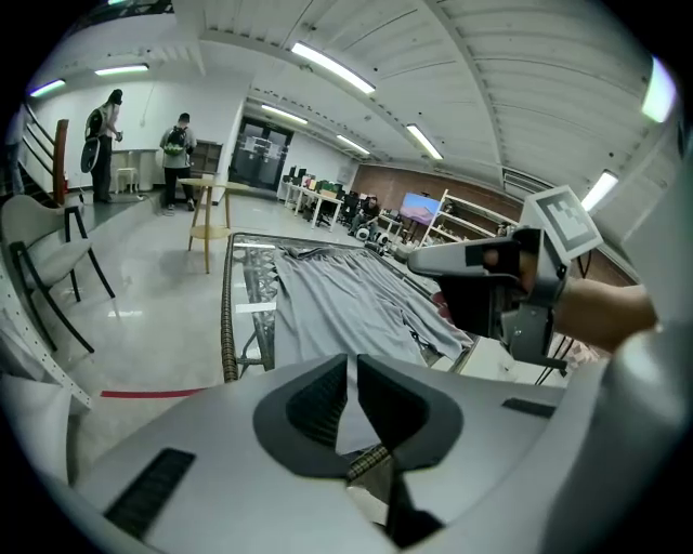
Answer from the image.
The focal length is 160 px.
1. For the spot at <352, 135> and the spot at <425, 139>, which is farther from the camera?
spot at <352, 135>
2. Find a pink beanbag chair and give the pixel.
not in this picture
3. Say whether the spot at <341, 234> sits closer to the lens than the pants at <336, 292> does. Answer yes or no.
no
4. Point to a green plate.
not in frame
